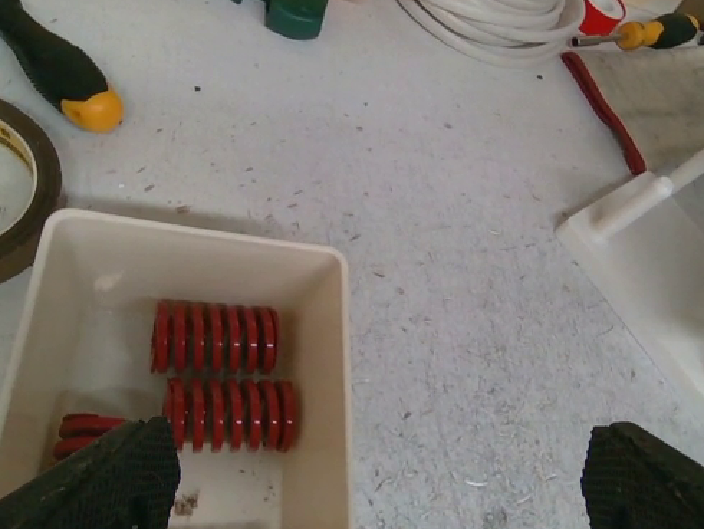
I'd like to know which is nearer the camera: the cream box @ x=331, y=338 or pixel x=377, y=222.
The cream box @ x=331, y=338.
From the camera, how far is the red springs @ x=227, y=413?
Around 228 millimeters.
Report the depth value at pixel x=622, y=161.
Around 444 millimeters.
